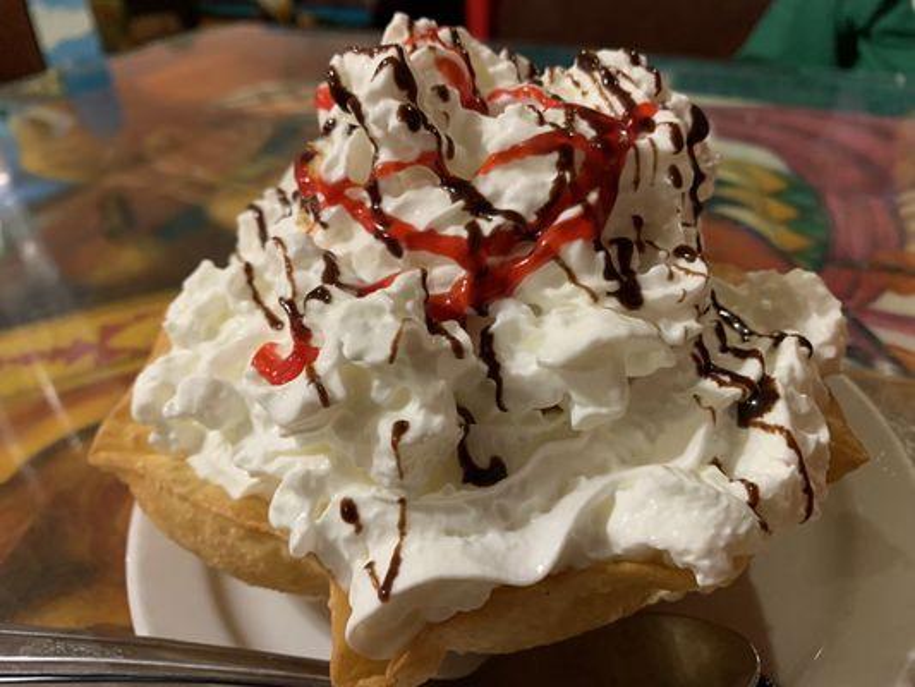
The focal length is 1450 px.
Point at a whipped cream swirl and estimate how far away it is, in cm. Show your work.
Location: (493, 340)
Opposite edges: (169, 310), (828, 371)
Apparent size = √((828 - 169)² + (371 - 310)²) = 662 px
Actual size ≈ 12.3 cm
Depth = focal length × actual size / apparent size = 1450 × 12.3 / 662 = 26.9 cm
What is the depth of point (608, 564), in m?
0.254
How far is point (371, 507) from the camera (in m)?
0.257
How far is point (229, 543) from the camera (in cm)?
27.5
